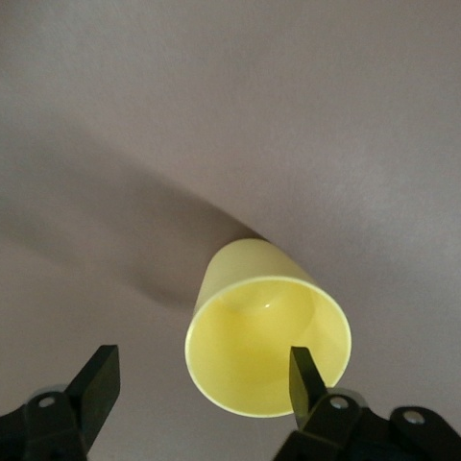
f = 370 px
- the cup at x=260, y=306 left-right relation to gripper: Right.
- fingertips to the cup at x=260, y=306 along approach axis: 4 in.
